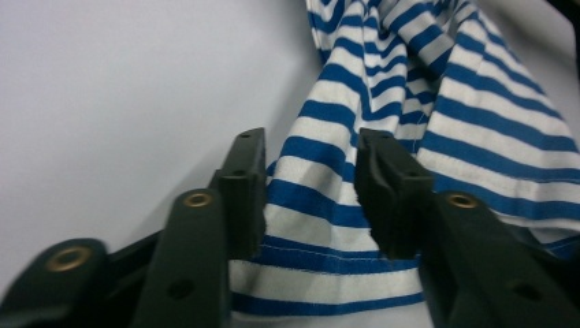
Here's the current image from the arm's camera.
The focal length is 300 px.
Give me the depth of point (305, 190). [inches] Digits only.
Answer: 4.4
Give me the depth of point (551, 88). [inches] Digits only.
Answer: 9.9
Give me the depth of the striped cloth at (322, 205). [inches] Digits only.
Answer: 4.5
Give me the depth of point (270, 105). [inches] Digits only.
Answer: 5.5
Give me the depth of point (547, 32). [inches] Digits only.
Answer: 12.3
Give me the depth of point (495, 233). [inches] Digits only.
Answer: 2.5
